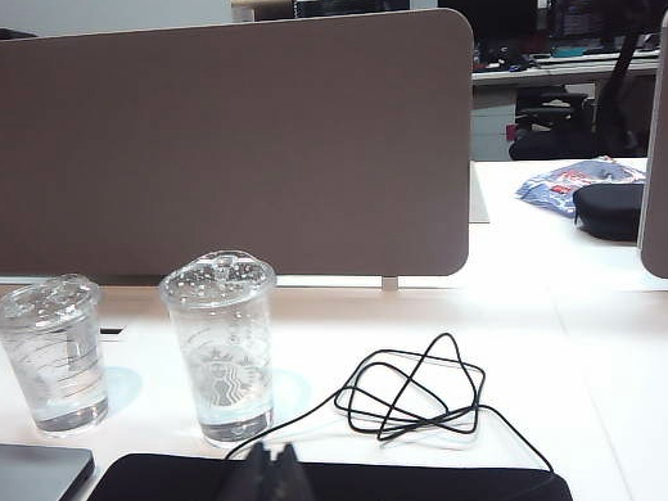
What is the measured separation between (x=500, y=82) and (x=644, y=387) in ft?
10.513

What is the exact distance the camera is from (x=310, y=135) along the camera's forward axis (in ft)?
2.325

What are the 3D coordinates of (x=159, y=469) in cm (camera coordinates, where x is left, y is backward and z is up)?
(14.2, -48.2, -17.9)

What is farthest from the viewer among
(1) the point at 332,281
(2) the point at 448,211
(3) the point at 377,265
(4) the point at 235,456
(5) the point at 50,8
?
(5) the point at 50,8

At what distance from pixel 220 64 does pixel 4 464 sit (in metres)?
0.467

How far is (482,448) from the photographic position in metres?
0.487

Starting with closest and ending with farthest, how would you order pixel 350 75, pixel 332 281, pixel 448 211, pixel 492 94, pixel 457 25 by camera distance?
pixel 457 25, pixel 350 75, pixel 448 211, pixel 332 281, pixel 492 94

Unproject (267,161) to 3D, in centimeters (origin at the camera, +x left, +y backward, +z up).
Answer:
(8.3, -73.2, 11.2)

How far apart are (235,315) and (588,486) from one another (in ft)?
0.973

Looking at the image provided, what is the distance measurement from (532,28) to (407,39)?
10.832 feet

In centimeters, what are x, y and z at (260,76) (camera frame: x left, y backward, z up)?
(8.7, -68.9, 20.6)

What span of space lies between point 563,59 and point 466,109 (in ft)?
10.778

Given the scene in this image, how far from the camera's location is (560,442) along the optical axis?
0.490m

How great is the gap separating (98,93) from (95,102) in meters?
0.013

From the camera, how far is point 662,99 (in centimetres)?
62.0

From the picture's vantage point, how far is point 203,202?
0.773 m

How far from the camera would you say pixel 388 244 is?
0.753 metres

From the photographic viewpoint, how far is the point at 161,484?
464mm

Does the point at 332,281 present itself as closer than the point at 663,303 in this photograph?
No

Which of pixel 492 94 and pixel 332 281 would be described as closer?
pixel 332 281

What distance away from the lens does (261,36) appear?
26.36 inches

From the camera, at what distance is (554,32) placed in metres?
3.483
